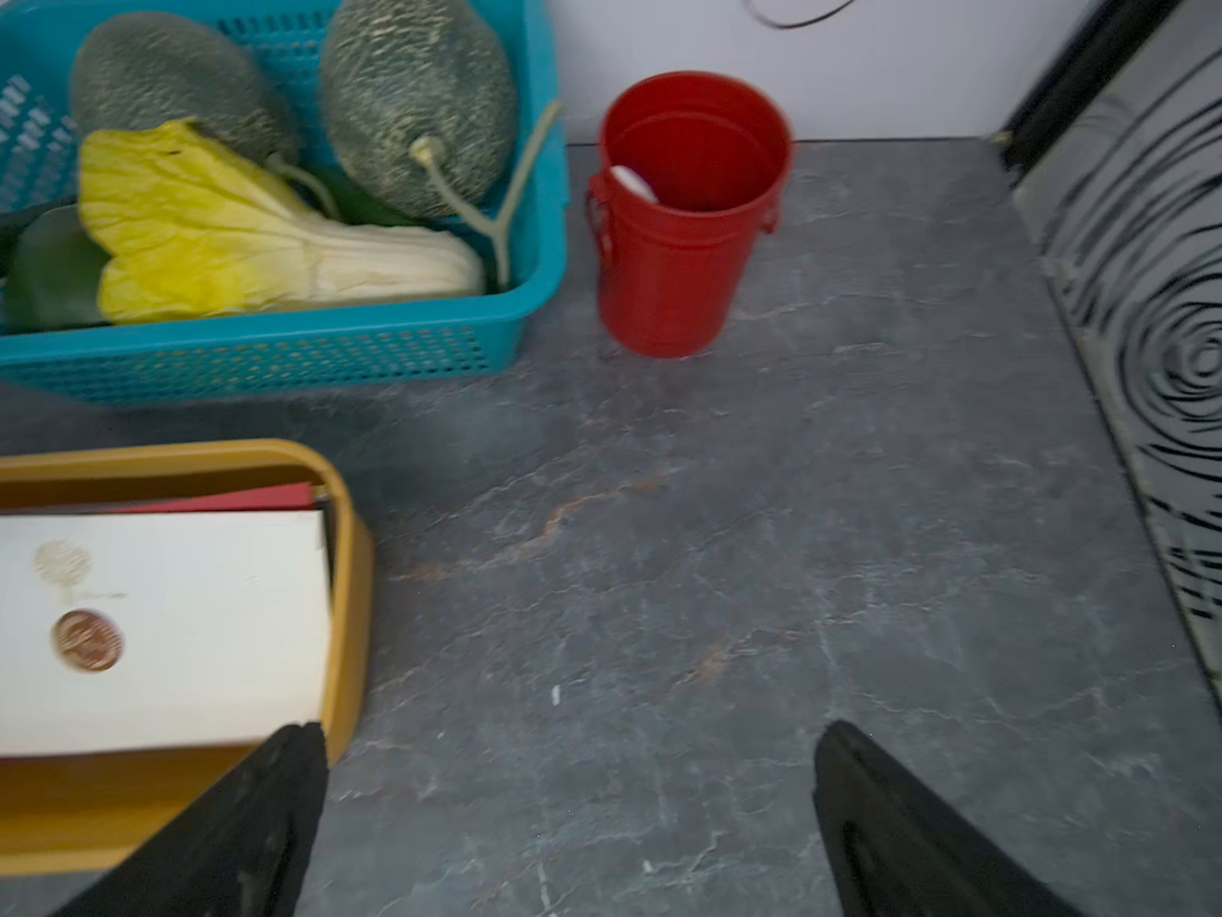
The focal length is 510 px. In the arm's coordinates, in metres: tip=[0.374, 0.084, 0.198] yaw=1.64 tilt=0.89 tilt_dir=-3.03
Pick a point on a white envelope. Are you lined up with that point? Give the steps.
White envelope: pixel (208, 587)
Where the gripper would land if it went straight down: (588, 723)
Gap right in the image ~ -0.176 m
Gap up in the image ~ 0.052 m
Image right, in the arm's axes = (cos(yaw), sin(yaw)) = (cos(1.64), sin(1.64)) = (-0.069, 0.998)
Image up, in the arm's axes = (-sin(yaw), cos(yaw)) = (-0.998, -0.069)
Move = gap right * image right + gap up * image up = -0.176 * (-0.069, 0.998) + 0.052 * (-0.998, -0.069) = (-0.040, -0.179) m
Goal = tip + move = (0.374, 0.084) + (-0.040, -0.179) = (0.334, -0.095) m
Length of the move = sqrt((-0.040)**2 + (-0.179)**2) = 0.183 m
Lined up (within 0.02 m)? 0.183 >= 0.02, so no
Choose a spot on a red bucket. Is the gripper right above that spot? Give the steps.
Red bucket: pixel (697, 131)
Where the gripper would land if it went straight down: (588, 723)
Gap right in the image ~ 0.066 m
Gap up in the image ~ 0.288 m
Image right, in the arm's axes = (cos(yaw), sin(yaw)) = (cos(1.64), sin(1.64)) = (-0.069, 0.998)
Image up, in the arm's axes = (-sin(yaw), cos(yaw)) = (-0.998, -0.069)
Move = gap right * image right + gap up * image up = 0.066 * (-0.069, 0.998) + 0.288 * (-0.998, -0.069) = (-0.292, 0.046) m
Goal = tip + move = (0.374, 0.084) + (-0.292, 0.046) = (0.082, 0.130) m
Length of the move = sqrt((-0.292)**2 + 0.046**2) = 0.296 m
Lined up (within 0.02 m)? 0.296 >= 0.02, so no
